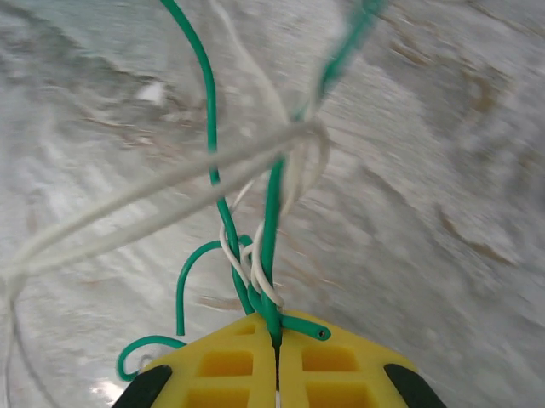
Prompt: which is deeper the spot at pixel 478,229 or the spot at pixel 39,177
Response: The spot at pixel 39,177

Prompt: From this vantage point, how far off is the spot at pixel 326,87 in mm?
Response: 193 millimetres

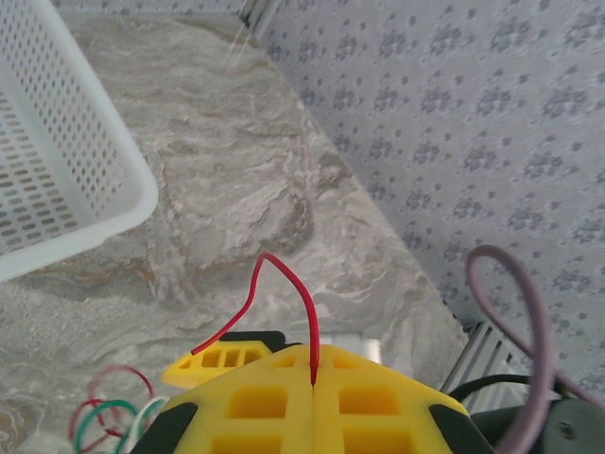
Prompt: which is deeper the spot at pixel 540,122 or the spot at pixel 304,49
Response: The spot at pixel 304,49

Prompt: From this vantage point, how far off is the spot at pixel 400,265 in mm?
Response: 613 millimetres

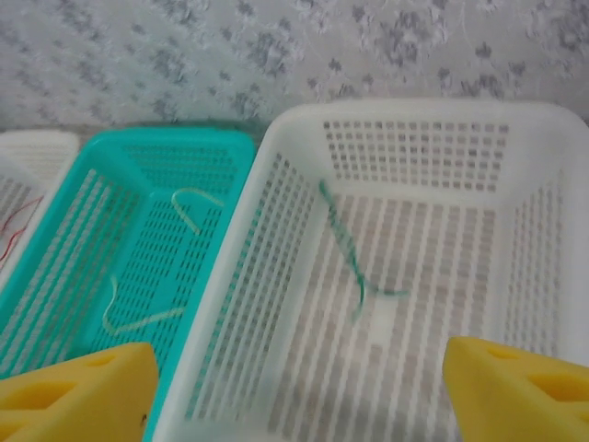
Prompt: which is deeper the spot at pixel 135,108 or the spot at pixel 532,87
Response: The spot at pixel 135,108

Prompt: From this vantage point, how far off is the spot at pixel 269,133 in mm?
Response: 357 millimetres

